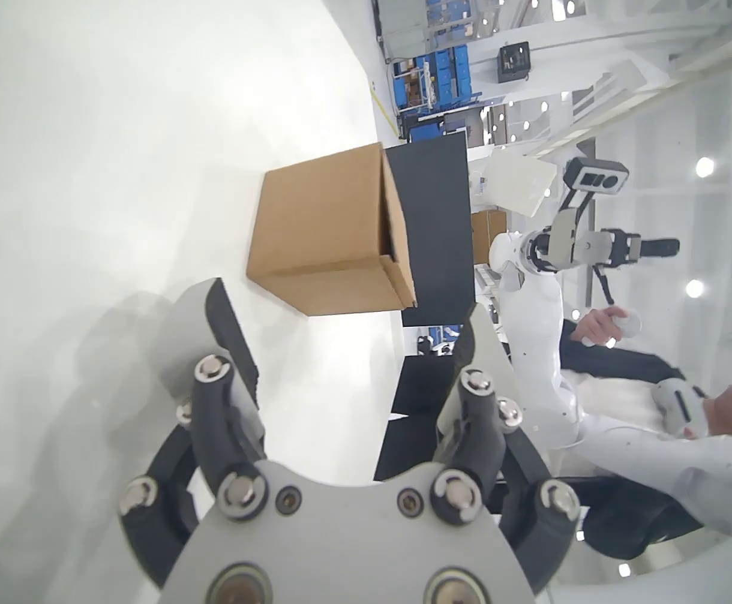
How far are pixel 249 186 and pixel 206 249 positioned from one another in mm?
61

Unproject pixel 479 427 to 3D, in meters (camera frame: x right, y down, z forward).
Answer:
(0.029, 0.033, 0.075)

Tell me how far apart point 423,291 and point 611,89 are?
287.73 inches

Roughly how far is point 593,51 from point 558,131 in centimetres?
153.3

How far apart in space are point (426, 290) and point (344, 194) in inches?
42.50

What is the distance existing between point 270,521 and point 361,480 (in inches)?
12.72

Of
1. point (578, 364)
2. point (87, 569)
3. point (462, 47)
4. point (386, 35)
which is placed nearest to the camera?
point (87, 569)

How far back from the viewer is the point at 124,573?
0.09 meters

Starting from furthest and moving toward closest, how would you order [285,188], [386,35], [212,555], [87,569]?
[386,35], [285,188], [87,569], [212,555]

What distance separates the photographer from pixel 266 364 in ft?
0.59

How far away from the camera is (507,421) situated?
0.08 m

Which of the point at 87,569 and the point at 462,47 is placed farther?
the point at 462,47

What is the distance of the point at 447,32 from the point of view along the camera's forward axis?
198.49 inches

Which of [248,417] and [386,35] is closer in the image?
[248,417]

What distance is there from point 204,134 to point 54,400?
5.40 inches

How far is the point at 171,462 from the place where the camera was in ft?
0.24

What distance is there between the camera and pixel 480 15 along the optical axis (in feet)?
15.71

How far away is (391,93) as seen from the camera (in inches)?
226.70

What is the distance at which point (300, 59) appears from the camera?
0.26 m

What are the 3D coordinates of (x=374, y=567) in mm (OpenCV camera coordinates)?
(2, 47, 48)

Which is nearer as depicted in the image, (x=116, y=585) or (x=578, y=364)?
(x=116, y=585)

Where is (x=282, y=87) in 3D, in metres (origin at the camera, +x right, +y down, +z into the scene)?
(-0.068, -0.177, 0.226)

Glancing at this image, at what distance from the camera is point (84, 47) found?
3.40 inches
